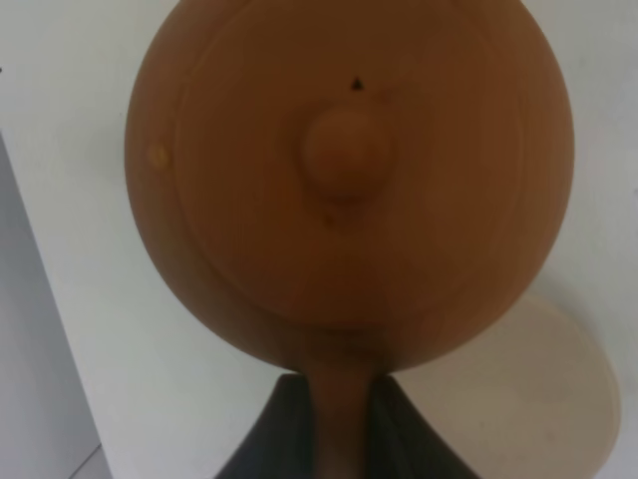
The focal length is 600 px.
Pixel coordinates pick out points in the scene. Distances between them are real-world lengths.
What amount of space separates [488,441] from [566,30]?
154 mm

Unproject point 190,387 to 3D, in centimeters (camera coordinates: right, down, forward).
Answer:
(-5.6, 6.6, 26.8)

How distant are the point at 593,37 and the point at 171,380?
0.693 feet

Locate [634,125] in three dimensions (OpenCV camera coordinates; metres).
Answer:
(0.104, -0.037, 0.200)

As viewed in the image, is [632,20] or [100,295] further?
[100,295]

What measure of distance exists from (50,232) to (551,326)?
0.658ft

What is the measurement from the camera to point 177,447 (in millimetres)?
284

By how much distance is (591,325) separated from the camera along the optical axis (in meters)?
0.233

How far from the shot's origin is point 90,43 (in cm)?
21.7

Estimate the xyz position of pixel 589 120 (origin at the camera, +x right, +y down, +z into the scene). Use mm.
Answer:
(91, -39, 205)

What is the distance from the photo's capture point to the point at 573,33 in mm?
195

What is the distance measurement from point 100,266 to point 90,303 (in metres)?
0.020

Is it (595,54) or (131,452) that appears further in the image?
(131,452)

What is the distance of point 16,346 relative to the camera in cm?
26.8

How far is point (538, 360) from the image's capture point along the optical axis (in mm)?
222

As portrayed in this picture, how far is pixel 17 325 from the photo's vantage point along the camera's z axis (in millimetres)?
268

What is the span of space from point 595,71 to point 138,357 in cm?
21.2

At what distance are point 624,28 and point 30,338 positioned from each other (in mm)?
261

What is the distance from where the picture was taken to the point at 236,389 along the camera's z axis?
26.0 centimetres

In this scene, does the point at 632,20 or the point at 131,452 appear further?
the point at 131,452

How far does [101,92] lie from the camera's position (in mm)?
223
